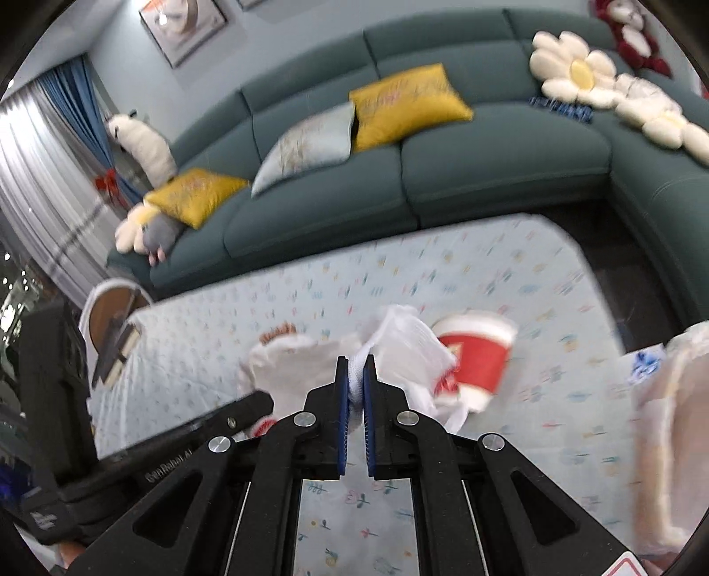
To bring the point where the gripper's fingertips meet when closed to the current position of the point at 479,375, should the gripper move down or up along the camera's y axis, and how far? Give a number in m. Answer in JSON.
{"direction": "down", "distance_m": 0.030}

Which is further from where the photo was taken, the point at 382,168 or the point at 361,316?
the point at 382,168

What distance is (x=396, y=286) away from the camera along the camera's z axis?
36.4 cm

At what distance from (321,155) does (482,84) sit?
0.77 metres

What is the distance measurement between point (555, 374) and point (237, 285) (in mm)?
560

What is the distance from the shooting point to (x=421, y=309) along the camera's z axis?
0.32m

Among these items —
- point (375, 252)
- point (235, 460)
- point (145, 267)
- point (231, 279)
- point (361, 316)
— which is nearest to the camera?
point (235, 460)

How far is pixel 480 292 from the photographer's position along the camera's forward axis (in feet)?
1.00

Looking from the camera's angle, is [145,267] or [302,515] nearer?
[302,515]

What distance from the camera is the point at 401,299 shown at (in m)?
0.35

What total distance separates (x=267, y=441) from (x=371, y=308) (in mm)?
295

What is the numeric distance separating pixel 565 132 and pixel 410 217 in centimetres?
59.1

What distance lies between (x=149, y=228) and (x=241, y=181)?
1.834 feet

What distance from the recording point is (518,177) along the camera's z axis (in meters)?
0.61

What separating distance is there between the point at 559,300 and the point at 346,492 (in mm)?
303

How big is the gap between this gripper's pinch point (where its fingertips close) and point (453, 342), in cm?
13.9

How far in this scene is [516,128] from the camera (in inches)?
23.69

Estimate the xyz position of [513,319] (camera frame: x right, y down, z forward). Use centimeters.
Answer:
(17.1, 2.3, 26.4)

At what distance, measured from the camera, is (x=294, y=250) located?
92.6 cm

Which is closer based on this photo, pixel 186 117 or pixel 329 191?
pixel 329 191

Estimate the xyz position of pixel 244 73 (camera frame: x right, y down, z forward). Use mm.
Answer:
(-637, -1284, 1079)

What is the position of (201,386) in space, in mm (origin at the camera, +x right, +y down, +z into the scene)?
(-259, 148, 390)

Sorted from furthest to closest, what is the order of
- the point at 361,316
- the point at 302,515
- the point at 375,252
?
the point at 375,252, the point at 361,316, the point at 302,515

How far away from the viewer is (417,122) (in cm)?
76.1

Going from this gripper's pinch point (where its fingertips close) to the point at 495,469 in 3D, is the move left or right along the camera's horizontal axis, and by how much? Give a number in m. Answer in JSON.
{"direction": "right", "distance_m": 0.035}

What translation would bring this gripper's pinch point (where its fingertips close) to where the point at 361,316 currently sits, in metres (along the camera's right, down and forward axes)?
(0.006, -0.013, 0.226)

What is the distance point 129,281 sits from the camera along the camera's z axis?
118.5 cm
